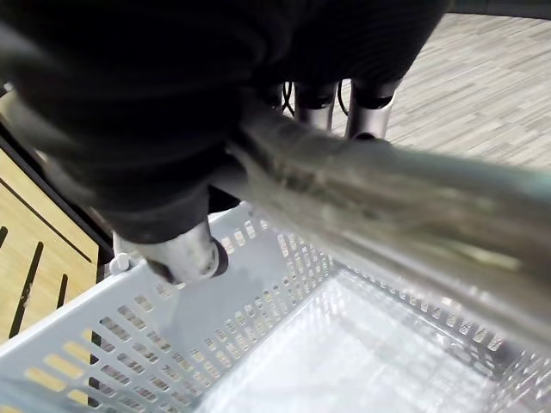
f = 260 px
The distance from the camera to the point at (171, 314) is 0.21 m.
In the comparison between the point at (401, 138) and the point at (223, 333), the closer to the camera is the point at (223, 333).
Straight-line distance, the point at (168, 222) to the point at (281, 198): 0.03 m.
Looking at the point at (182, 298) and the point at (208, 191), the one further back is the point at (182, 298).
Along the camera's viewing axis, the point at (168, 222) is 0.07 m out.
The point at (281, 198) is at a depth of 0.06 m.
